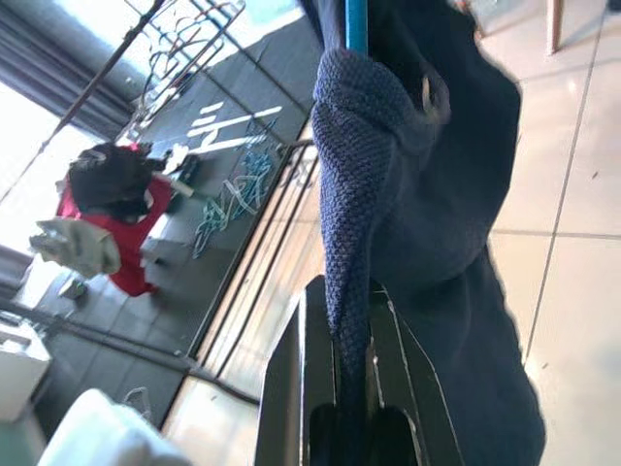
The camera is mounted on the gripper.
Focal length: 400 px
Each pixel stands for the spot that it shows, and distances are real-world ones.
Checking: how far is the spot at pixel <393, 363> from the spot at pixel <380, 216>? roughly 0.028 metres
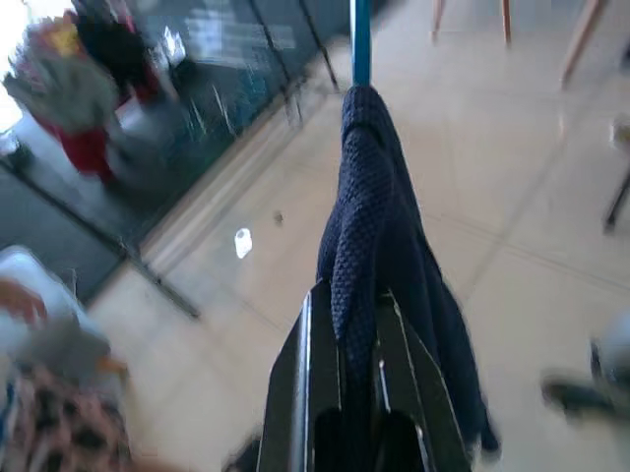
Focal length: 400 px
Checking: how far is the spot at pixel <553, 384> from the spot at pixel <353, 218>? roughly 0.991 metres
